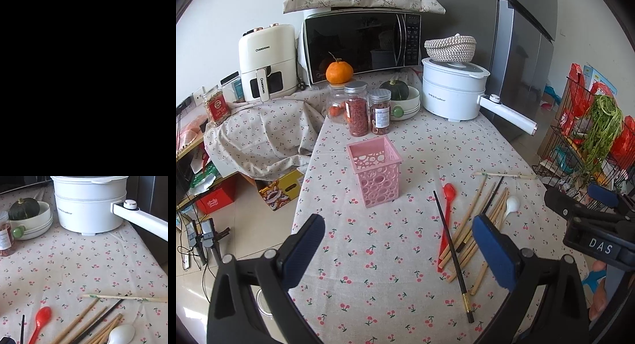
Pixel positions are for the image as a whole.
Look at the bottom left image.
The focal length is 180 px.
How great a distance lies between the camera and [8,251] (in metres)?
0.490

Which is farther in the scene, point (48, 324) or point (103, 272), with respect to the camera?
point (103, 272)

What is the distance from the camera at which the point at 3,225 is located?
44.6cm

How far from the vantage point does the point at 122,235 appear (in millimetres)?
551

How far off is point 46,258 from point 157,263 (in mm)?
289

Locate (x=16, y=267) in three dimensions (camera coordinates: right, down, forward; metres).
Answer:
(-0.176, 0.015, 0.454)

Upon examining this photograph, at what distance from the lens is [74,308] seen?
34.5cm

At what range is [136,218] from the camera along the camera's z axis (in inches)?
17.33

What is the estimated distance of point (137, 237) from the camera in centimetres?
54.5

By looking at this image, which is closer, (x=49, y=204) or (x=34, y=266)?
(x=34, y=266)

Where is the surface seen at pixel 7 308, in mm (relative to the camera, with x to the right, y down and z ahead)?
(-162, 96, 349)

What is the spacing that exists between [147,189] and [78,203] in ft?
0.885

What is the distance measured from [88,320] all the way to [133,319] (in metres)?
0.083

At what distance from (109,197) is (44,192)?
380mm

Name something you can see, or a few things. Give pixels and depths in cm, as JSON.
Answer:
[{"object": "white spoon", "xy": [115, 338], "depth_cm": 27.2}, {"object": "red spoon", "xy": [36, 329], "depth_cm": 30.2}]

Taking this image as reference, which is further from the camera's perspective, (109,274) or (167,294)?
(109,274)

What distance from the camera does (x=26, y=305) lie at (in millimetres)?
353

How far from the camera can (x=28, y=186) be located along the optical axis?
0.702m
